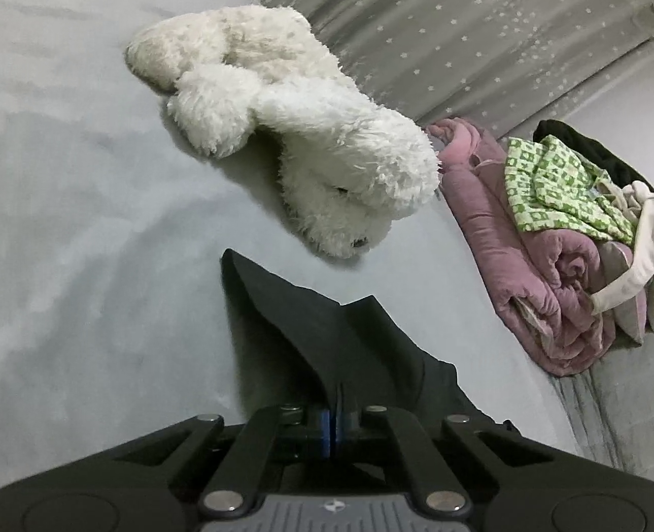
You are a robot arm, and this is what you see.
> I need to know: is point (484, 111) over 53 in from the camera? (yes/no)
yes
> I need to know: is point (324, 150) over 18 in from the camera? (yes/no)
no
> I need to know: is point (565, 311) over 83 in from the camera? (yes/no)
no
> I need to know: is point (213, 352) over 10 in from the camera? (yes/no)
no
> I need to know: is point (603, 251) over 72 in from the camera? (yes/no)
no
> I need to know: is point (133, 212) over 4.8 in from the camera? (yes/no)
yes
